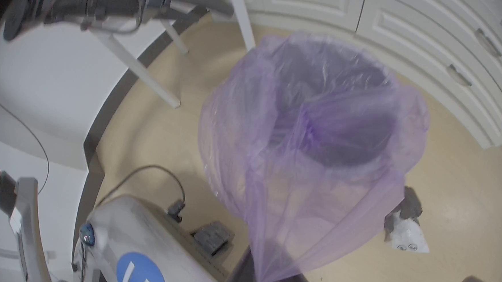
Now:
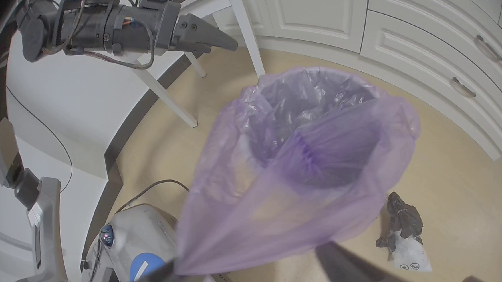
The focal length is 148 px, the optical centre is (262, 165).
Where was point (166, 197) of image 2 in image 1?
[150, 185]
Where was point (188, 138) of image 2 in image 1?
[171, 119]
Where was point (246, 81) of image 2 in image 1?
[234, 57]
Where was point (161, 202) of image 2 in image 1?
[145, 190]
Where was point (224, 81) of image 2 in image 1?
[209, 57]
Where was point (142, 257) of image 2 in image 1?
[128, 258]
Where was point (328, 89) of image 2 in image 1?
[332, 62]
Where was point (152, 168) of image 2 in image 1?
[133, 154]
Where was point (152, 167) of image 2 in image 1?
[133, 153]
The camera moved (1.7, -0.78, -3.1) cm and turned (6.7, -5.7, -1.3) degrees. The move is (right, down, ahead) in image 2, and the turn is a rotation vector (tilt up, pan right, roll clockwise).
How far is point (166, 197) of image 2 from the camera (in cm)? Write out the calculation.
Same point in image 1: (150, 185)
Lens distortion: too large to triangulate
Depth ≈ 51.5 cm
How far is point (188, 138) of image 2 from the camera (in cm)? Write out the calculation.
Same point in image 1: (171, 119)
Lens distortion: too large to triangulate
Depth ≈ 58.5 cm
